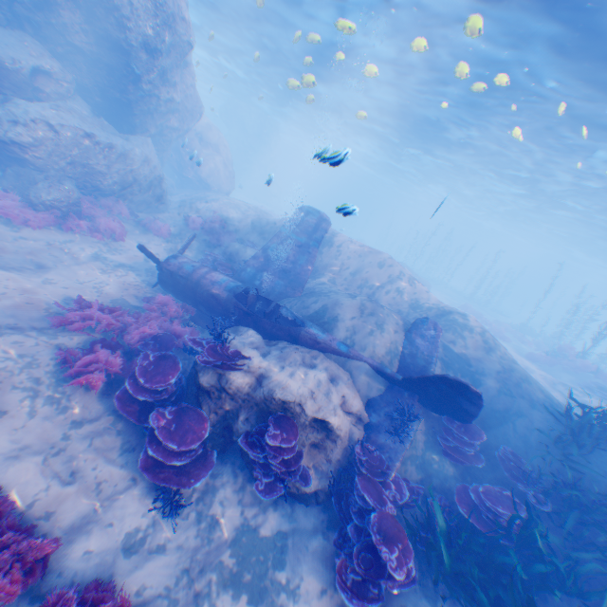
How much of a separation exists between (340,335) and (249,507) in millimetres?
4763

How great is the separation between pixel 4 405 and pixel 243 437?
4.31 m

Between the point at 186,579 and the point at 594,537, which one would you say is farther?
the point at 594,537

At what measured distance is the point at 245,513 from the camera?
603 centimetres

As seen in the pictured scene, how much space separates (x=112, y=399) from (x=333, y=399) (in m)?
4.92

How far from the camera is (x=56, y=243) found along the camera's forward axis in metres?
10.6

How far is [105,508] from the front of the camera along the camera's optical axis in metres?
5.23

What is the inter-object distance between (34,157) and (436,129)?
25452 millimetres

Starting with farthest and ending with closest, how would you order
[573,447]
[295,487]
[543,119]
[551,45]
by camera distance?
[543,119] → [551,45] → [573,447] → [295,487]

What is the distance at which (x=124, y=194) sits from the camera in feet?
48.6

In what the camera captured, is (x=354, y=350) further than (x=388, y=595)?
Yes

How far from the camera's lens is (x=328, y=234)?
16.1 metres

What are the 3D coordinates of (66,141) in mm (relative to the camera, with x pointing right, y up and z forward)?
(-9027, 6169, 11578)

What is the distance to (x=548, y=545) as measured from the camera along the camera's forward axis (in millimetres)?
6566

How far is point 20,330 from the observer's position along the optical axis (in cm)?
688

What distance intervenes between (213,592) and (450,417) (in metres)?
6.48

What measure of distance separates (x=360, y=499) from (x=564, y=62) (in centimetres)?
1706

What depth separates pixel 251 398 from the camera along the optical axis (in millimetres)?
6594

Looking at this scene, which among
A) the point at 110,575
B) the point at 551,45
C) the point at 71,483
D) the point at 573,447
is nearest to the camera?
the point at 110,575

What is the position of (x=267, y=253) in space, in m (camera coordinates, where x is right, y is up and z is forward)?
(-1.47, 2.05, 12.52)

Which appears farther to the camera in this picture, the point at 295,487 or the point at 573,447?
the point at 573,447

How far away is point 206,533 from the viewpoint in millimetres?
5574

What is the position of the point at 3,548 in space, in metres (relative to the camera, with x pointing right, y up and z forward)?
(-3.89, -3.18, 3.93)
